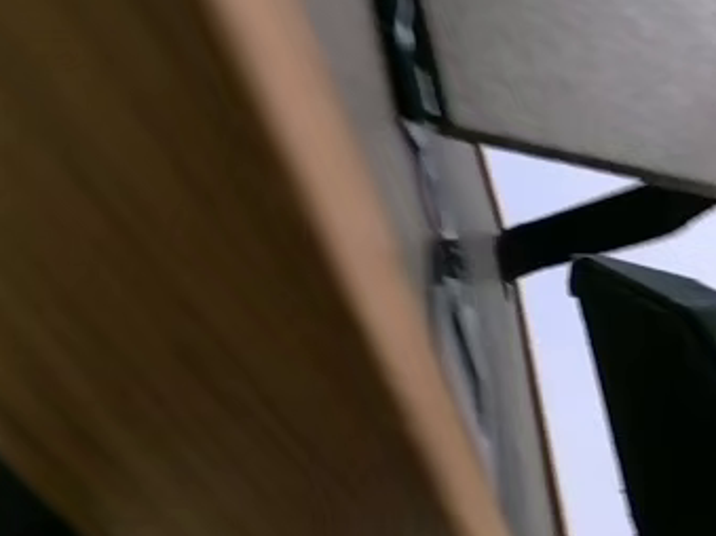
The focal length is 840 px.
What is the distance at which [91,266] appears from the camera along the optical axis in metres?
0.052

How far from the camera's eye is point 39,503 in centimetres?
6.5

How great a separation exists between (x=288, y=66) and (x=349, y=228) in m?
0.012

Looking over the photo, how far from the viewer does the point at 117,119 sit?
47 millimetres

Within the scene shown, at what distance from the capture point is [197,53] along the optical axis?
0.150 ft

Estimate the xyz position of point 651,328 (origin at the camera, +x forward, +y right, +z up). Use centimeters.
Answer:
(8.3, 2.8, -0.6)

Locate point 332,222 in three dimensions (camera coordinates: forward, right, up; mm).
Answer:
(54, -2, 3)

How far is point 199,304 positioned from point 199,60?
0.055 feet

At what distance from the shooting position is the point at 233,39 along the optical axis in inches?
1.79

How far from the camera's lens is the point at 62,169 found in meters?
0.049

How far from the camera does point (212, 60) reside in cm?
4.6

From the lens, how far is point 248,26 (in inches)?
1.83

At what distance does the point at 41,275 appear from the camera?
52 mm

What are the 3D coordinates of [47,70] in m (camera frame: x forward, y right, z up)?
(0.045, -0.018, 0.011)
